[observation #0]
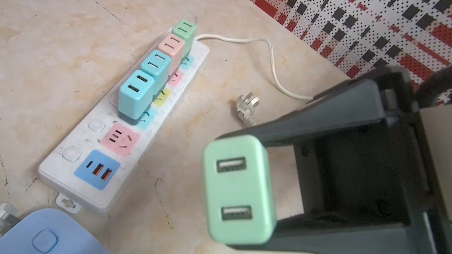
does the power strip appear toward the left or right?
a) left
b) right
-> a
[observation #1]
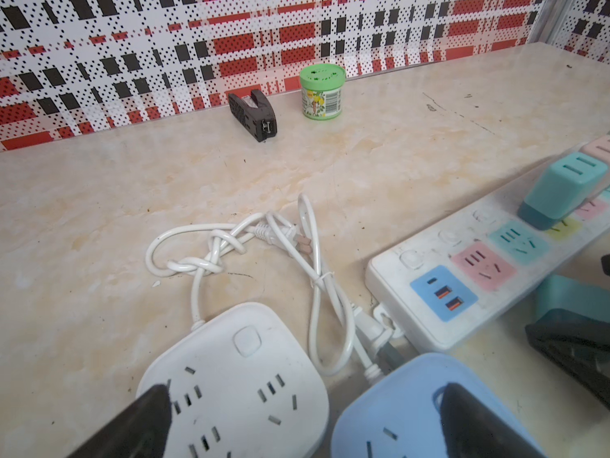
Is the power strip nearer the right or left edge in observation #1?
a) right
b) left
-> a
